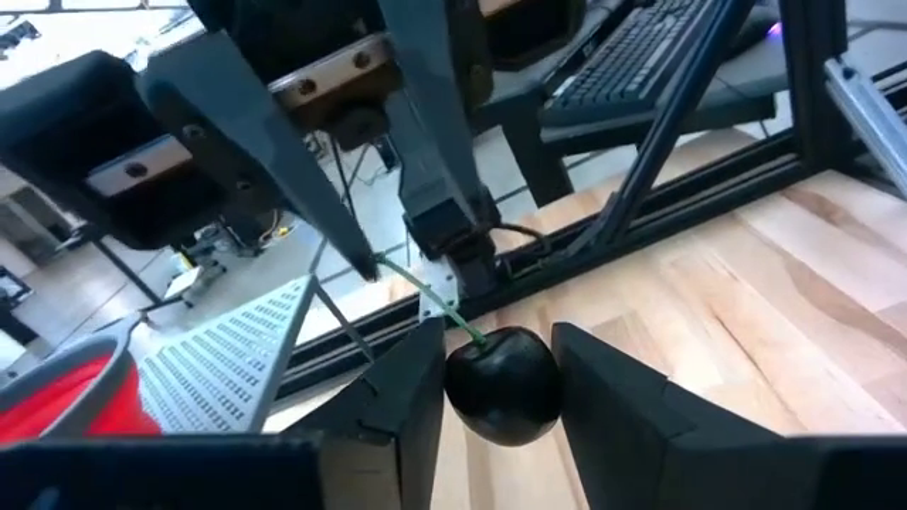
[request] Determine whether the dark cherry at 502,373 is wider than 10 millimetres. (Y/N)
[reply] Y
